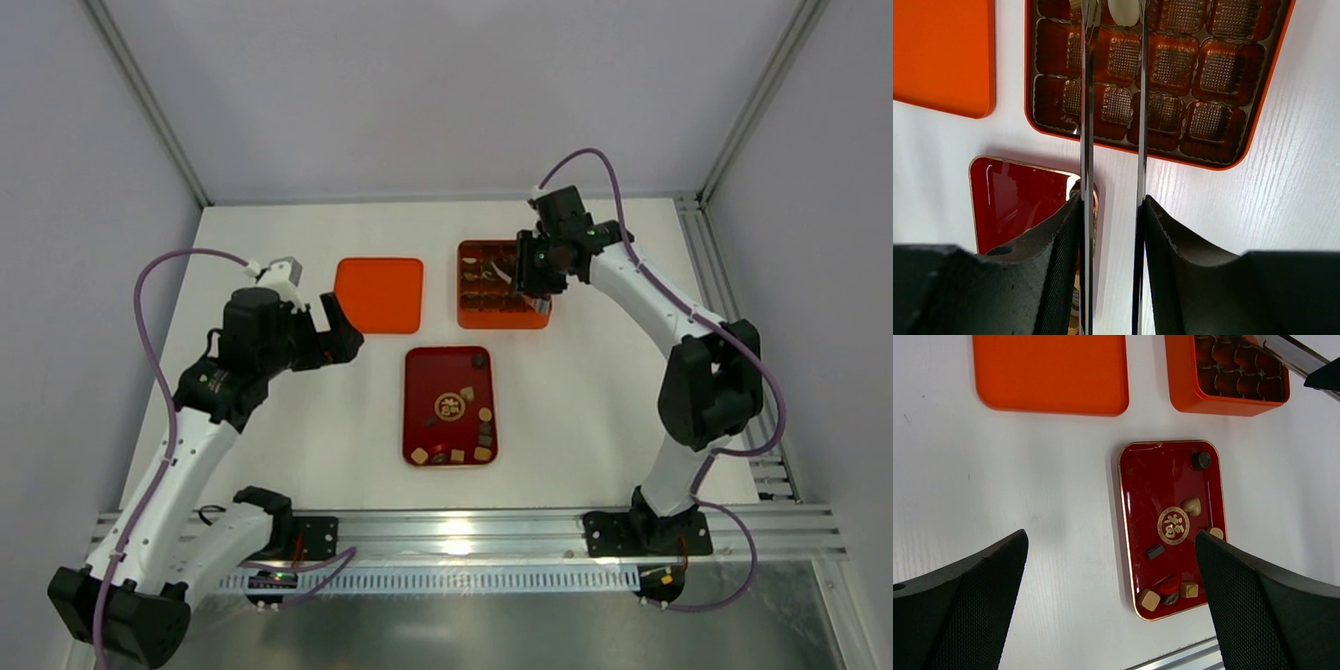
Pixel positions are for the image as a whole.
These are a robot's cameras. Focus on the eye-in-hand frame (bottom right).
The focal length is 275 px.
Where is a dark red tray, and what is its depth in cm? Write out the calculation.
Position in the image: (1151, 489)
Edge pixels: (1166, 441), (1184, 610)
Size in the image = sqrt((1184 - 1166)^2 + (610 - 441)^2) = 170 px
Real size ≈ 24.0 cm
Distance from the camera = focal length * real size / size in the image = 275 * 24.0 / 170 = 38.8 cm
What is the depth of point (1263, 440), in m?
0.478
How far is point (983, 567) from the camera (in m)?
0.100
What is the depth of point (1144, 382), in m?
0.387
